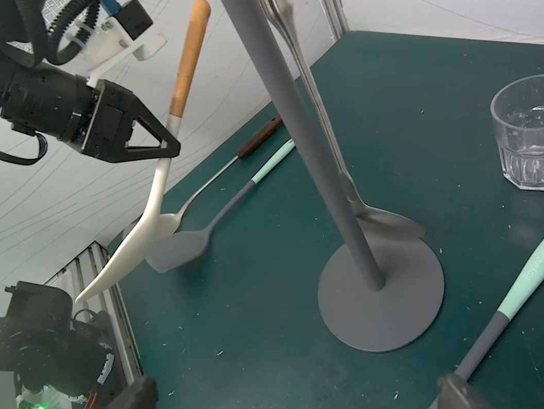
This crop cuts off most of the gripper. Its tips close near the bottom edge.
To be level with the kitchen utensil rack at column 294, row 112, the gripper must still advance 17.1 centimeters.
For the fingers to point right at the kitchen utensil rack at column 294, row 112, the wrist-cam view says move up.
